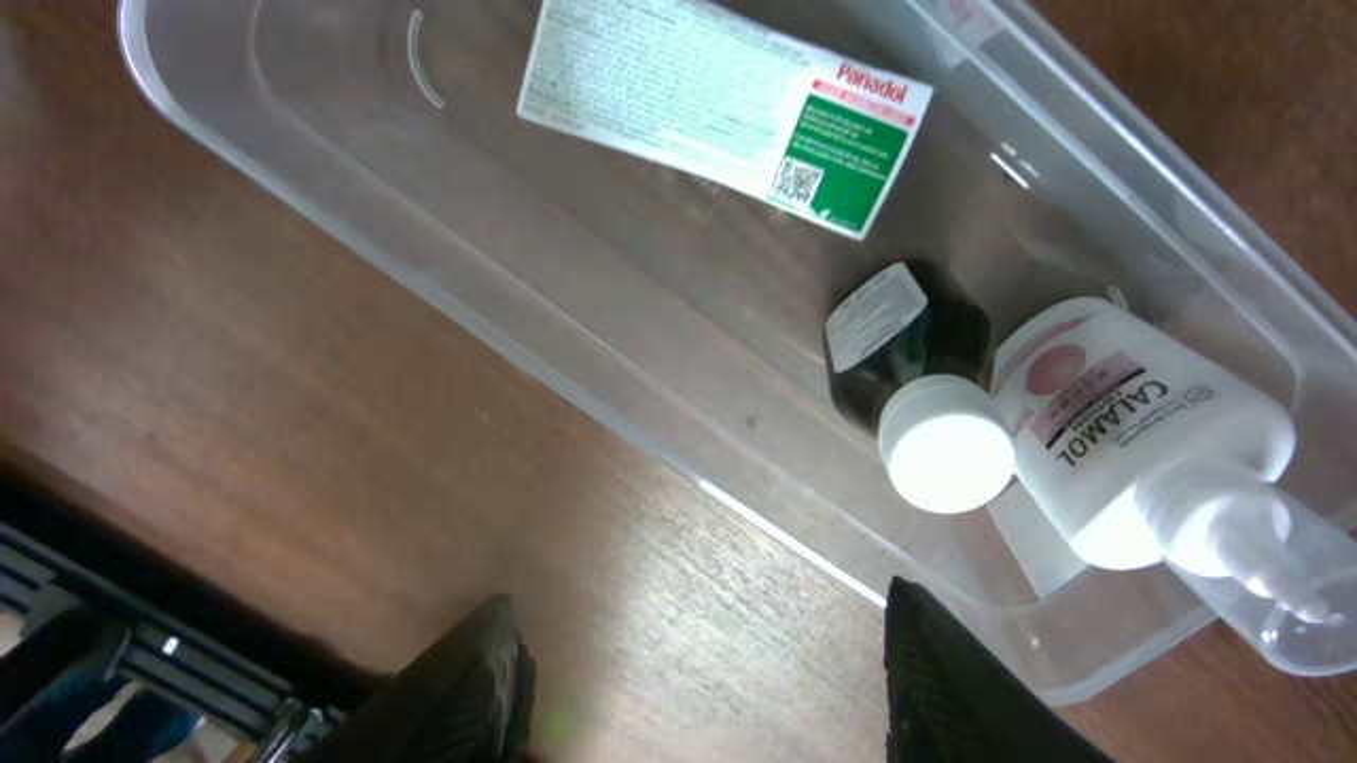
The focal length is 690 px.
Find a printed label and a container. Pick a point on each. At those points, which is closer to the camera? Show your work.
Printed label: pixel (887, 299), depth ≈ 22.5 cm
Container: pixel (643, 285), depth ≈ 27.4 cm
Depths: 22.5 < 27.4
Closer to the camera: printed label
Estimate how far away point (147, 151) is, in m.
0.268
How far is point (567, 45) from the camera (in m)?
0.211
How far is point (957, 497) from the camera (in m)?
0.167
